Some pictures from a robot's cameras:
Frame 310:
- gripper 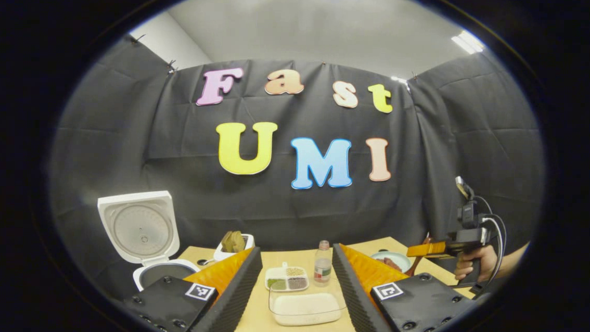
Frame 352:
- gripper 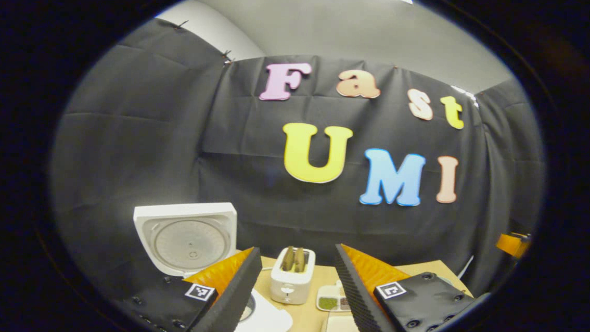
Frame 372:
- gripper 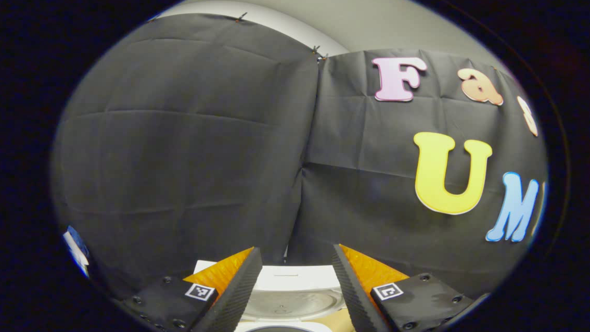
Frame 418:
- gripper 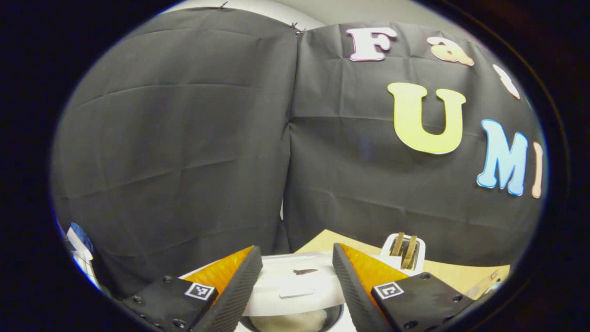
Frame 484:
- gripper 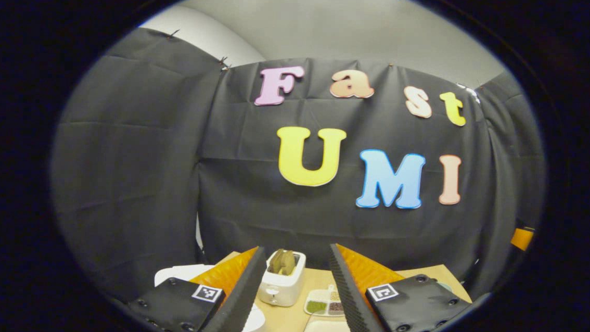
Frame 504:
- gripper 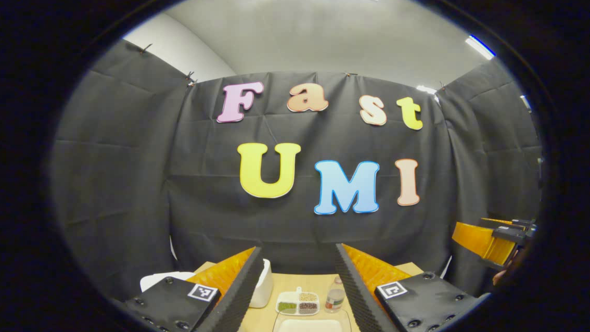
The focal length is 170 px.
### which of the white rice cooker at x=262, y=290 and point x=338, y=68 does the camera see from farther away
Point x=338, y=68.

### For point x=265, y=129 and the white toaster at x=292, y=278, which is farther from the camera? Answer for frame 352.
Point x=265, y=129.

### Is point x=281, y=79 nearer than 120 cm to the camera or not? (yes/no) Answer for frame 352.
Yes.

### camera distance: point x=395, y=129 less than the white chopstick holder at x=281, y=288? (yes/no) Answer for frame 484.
No.

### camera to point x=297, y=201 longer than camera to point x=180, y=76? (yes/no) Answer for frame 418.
Yes.

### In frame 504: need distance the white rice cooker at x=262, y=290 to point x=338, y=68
289.1 cm.

